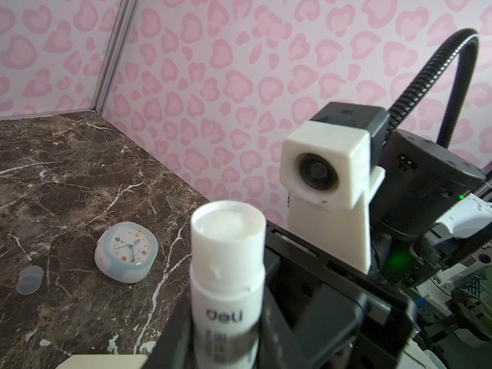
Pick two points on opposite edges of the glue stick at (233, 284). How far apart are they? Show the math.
Physical span: about 2.4 cm
Endpoints: (190, 284), (264, 285)
Span in the image = sqrt((264 - 190)^2 + (285 - 284)^2) = 74 px
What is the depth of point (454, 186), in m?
0.138
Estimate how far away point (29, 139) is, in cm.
49.0
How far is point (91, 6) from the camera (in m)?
0.562
